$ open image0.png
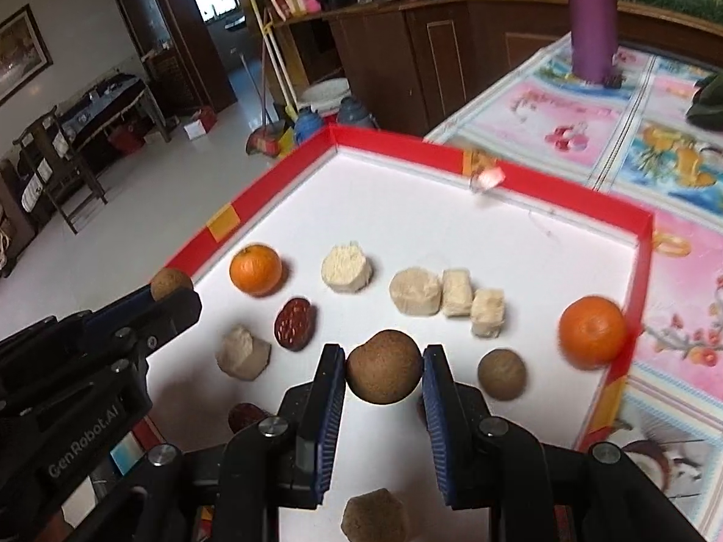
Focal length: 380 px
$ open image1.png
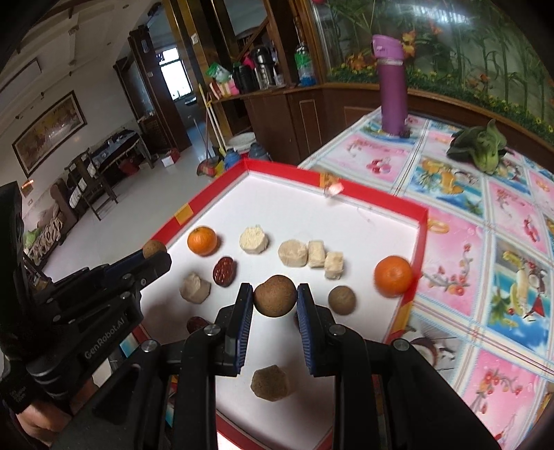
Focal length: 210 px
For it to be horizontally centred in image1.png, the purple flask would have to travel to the left.
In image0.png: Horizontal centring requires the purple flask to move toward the left.
